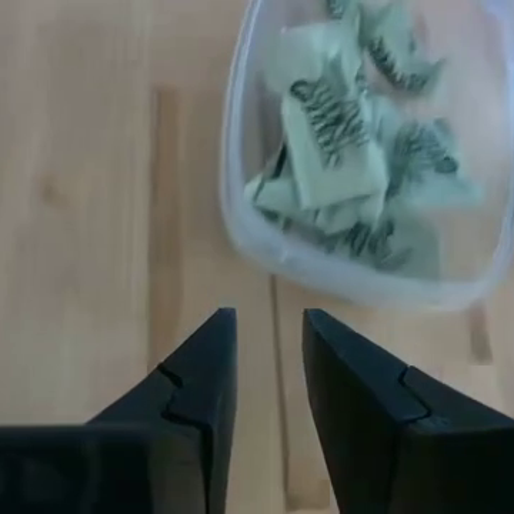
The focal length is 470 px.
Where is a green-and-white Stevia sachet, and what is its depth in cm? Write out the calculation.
Position in the image: (411, 72)
Edge pixels: (376, 63), (416, 38)
Apparent span = √((416 − 376)² + (63 − 38)²) = 47 px
True span ≈ 1.8 cm
Depth = focal length × true span ÷ apparent span = 470 × 1.8 ÷ 47 = 18.0 cm
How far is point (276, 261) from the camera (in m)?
0.13
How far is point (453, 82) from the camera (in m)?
0.22
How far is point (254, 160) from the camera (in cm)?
17.9
